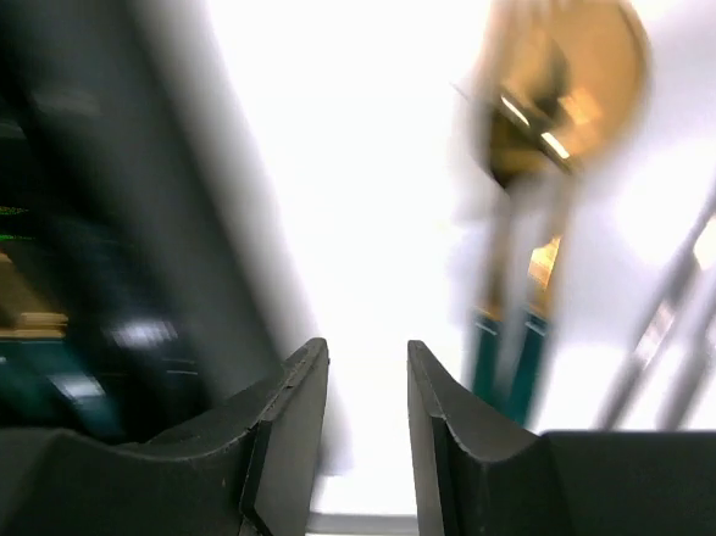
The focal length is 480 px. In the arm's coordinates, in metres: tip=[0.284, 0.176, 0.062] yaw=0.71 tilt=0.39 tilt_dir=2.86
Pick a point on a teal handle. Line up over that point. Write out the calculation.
Teal handle: pixel (517, 407)
Spot straight below the gripper: (397, 273)
Offset right in the image ≈ 0.056 m
Offset up in the image ≈ -0.064 m
Image right, in the arm's axes = (cos(yaw), sin(yaw)) = (cos(0.71), sin(0.71)) = (0.758, 0.652)
Image up, in the arm's axes = (-sin(yaw), cos(yaw)) = (-0.652, 0.758)
Move = offset right * image right + offset up * image up = 0.056 * (0.758, 0.652) + (-0.064) * (-0.652, 0.758) = (0.084, -0.012) m
New position = tip + move = (0.284, 0.176) + (0.084, -0.012) = (0.368, 0.164) m
Length of the move = sqrt(0.084^2 + (-0.012)^2) = 0.085 m
Already lined up (within 0.02 m)? 0.085 >= 0.02, so no
